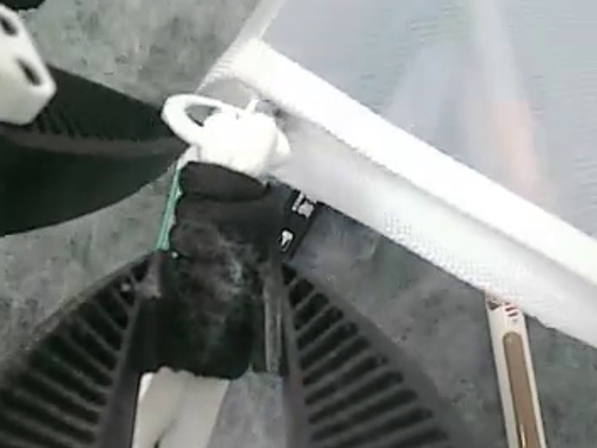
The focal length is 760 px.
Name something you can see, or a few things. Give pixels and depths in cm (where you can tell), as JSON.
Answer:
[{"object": "wall", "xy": [503, 70]}, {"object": "tan pen", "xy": [516, 381], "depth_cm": 23.8}]

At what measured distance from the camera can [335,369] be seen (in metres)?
0.10

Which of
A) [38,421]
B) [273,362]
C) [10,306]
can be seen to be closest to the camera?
[38,421]

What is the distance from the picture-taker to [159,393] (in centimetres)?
12.7

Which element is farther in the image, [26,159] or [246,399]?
[246,399]

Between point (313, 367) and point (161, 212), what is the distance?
140 mm

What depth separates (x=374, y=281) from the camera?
24.1cm

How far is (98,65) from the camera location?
243 mm

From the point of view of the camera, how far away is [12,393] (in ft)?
0.31

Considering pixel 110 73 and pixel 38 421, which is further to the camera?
pixel 110 73

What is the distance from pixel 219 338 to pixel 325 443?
0.03 meters

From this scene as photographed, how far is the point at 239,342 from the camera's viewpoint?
0.12 m

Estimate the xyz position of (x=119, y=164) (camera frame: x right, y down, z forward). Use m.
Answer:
(-0.030, -0.010, 0.128)

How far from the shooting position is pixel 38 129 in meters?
0.11

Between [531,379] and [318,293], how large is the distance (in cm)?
14.4

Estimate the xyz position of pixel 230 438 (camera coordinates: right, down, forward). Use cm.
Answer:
(-2.0, 6.1, 22.5)

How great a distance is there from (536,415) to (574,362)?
0.02 metres

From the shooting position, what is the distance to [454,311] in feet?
0.79
